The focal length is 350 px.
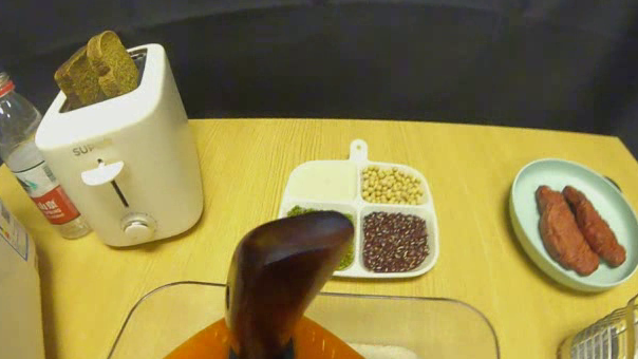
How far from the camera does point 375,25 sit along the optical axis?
18.44 inches

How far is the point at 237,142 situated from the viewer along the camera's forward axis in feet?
1.500

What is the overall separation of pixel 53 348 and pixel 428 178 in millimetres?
462

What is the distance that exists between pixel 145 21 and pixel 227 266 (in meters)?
0.428

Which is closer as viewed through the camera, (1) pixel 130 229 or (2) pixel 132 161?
(2) pixel 132 161

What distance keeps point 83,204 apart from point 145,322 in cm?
13.6

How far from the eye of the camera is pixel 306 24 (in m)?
0.462

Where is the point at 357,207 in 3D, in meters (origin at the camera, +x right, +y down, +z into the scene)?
(0.040, 0.032, 0.344)

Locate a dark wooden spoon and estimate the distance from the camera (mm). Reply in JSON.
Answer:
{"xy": [283, 280], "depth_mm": 75}

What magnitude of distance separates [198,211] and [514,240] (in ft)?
1.126

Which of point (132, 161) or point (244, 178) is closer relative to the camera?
point (132, 161)

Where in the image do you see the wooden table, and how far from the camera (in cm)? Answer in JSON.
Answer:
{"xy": [235, 159], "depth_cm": 42.7}

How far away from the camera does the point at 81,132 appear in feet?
0.677

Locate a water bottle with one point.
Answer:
[29,159]

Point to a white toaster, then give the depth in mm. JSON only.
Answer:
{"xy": [124, 159], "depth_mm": 231}

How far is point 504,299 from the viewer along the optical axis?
270 mm

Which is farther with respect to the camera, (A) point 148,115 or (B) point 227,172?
(B) point 227,172

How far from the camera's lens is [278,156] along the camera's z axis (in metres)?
0.430

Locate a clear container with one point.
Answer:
[446,317]

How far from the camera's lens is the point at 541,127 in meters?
0.580

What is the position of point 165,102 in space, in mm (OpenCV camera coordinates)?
(-127, -74, 256)

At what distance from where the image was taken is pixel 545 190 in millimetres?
348
